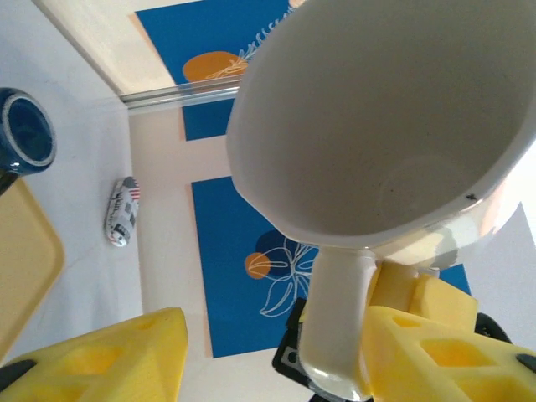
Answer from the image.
### Does the dark blue mug at 27,133 lie on the left-hand or right-hand side of the gripper?
left

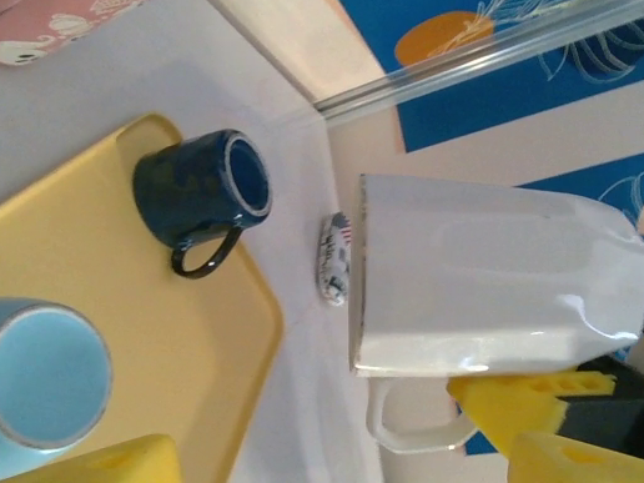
### Does the pale pink mug at 13,20 lie on the left-hand or right-hand side of the gripper?
left

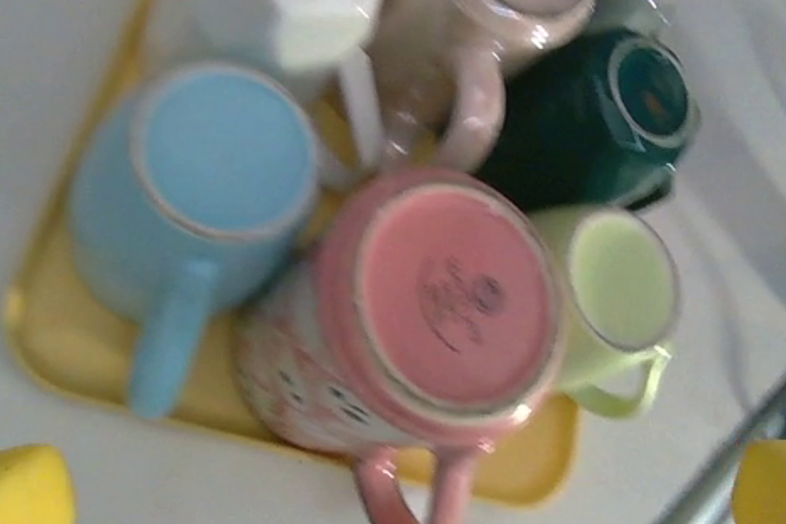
### Does the dark teal ceramic mug at 601,117 lie on the left-hand or right-hand side of the gripper?
right

